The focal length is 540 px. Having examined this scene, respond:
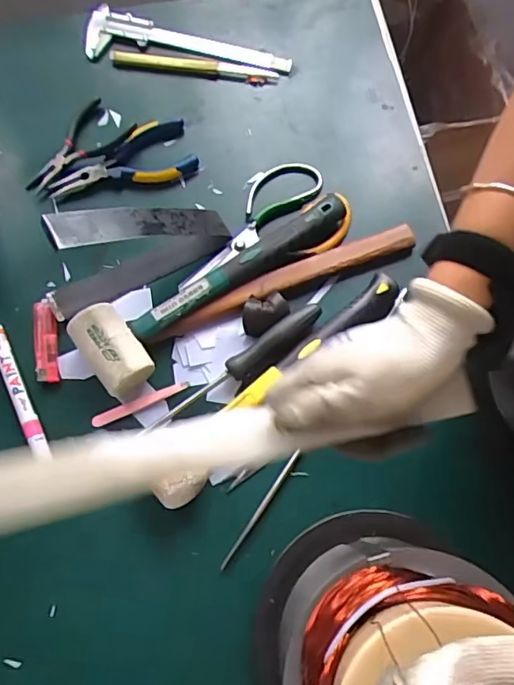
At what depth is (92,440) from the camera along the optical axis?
0.307m

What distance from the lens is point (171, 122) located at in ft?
1.874

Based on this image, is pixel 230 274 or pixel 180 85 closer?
pixel 230 274

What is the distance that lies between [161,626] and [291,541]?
12.8 centimetres

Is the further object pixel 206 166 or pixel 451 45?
pixel 451 45

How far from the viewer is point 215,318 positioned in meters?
0.514

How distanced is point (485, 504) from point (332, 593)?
19.5 centimetres

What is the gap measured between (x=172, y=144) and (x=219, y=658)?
0.498 metres

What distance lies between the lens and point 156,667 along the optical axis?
0.440 metres

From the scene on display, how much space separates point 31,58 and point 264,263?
34.9cm

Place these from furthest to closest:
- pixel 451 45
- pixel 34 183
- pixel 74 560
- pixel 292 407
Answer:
pixel 451 45, pixel 34 183, pixel 74 560, pixel 292 407

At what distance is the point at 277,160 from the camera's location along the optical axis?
1.904 feet

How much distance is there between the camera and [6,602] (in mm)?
456

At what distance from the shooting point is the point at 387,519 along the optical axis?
0.461 meters

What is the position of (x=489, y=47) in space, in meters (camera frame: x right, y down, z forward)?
(0.440, -0.558, 1.012)

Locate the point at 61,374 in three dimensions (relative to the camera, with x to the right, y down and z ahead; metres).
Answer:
(-0.185, 0.030, 0.506)

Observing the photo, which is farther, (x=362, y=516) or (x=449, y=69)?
(x=449, y=69)

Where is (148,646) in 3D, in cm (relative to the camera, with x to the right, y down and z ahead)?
(-9.0, 25.2, 44.4)

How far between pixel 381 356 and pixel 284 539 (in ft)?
0.769

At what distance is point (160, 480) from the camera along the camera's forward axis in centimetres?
31.1

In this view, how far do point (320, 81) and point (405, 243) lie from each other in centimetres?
21.8

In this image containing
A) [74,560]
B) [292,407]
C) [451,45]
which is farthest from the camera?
[451,45]

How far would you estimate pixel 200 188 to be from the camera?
576 mm
